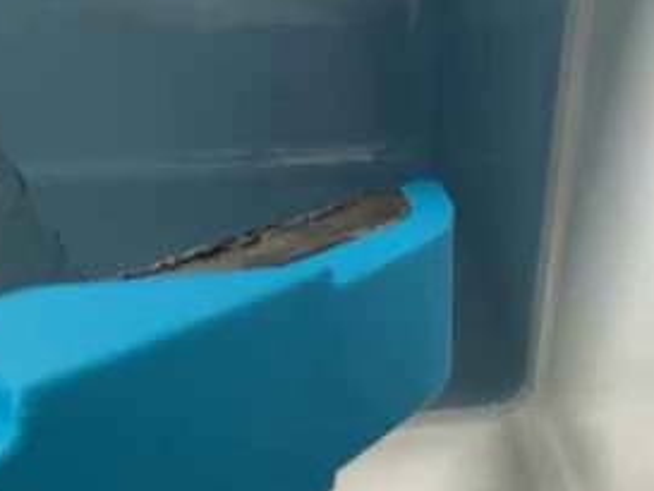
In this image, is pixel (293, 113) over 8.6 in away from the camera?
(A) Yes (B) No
A
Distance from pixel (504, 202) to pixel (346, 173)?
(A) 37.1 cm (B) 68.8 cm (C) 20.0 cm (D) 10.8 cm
D
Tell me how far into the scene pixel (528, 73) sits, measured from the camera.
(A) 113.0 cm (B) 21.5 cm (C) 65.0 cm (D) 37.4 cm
B
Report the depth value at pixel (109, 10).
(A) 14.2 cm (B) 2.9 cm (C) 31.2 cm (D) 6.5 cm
C
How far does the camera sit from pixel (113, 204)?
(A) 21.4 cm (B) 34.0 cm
B
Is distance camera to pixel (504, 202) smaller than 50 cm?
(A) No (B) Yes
B
